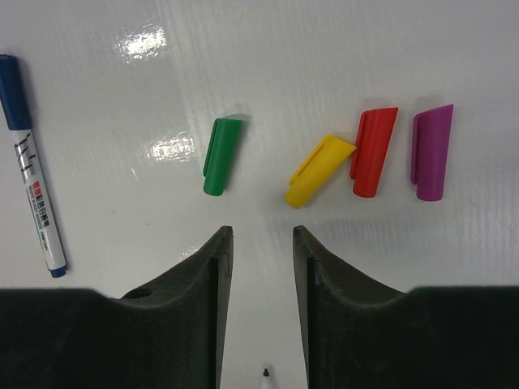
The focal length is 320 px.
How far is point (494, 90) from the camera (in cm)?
13.1
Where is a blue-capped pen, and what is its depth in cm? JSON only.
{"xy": [8, 88], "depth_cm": 17.8}
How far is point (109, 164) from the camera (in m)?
0.187
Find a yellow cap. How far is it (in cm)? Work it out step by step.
Position in the image: (332, 150)
Edge pixels: (286, 201), (342, 140)
Span in the image = √((342 - 286)² + (201 - 140)²) = 83 px
Real span ≈ 4.0 cm
Distance from the camera = focal length · real span / span in the image = 320 · 4.0 / 83 = 15.4 cm
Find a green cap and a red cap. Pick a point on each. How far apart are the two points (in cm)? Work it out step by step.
Green cap: pixel (224, 141), depth ≈ 15.7 cm
Red cap: pixel (377, 121), depth ≈ 13.8 cm
Offset across the image ≈ 6.9 cm
Depth offset = 15.7 - 13.8 = 1.9 cm
Distance = √(offset across the image² + depth offset²) = √(6.9² + 1.9²) = 7.2 cm
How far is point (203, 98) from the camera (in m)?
0.162
